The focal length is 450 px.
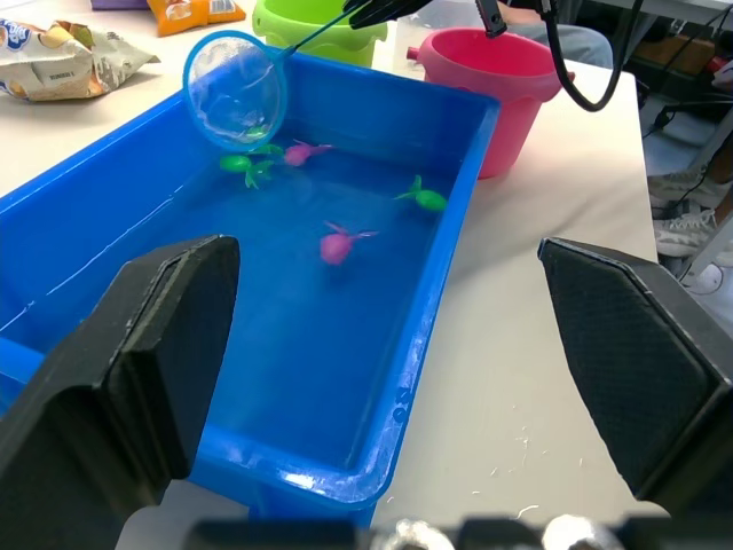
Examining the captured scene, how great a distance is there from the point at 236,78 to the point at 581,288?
26.8cm

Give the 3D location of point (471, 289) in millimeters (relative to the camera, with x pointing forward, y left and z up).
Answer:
(263, -62, -7)

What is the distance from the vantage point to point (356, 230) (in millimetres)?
277

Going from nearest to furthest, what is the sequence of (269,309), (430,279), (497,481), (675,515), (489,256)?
(675,515) → (430,279) → (497,481) → (269,309) → (489,256)

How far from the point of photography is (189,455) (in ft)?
0.221

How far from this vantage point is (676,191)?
165.4 centimetres

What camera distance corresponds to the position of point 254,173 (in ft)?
1.021

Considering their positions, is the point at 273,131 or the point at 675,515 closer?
the point at 675,515

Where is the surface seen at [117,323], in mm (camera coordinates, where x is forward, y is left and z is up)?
(59, 33, -6)

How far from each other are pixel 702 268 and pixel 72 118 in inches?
65.86

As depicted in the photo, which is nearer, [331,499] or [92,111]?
[331,499]

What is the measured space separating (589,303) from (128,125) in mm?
241

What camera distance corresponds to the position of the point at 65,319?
0.213m

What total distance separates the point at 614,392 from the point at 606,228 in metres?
0.310

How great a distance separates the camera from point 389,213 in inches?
11.59

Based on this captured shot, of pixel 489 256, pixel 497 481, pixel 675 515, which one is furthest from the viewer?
pixel 489 256

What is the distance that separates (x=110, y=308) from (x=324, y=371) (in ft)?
0.474

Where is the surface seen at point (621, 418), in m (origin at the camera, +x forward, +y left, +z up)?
(0.070, -0.041, -0.022)

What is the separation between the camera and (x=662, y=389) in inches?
2.41

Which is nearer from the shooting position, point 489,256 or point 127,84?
point 489,256

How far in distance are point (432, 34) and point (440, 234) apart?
260 mm

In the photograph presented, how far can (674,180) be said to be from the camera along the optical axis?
170.8 cm

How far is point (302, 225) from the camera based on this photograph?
277 mm
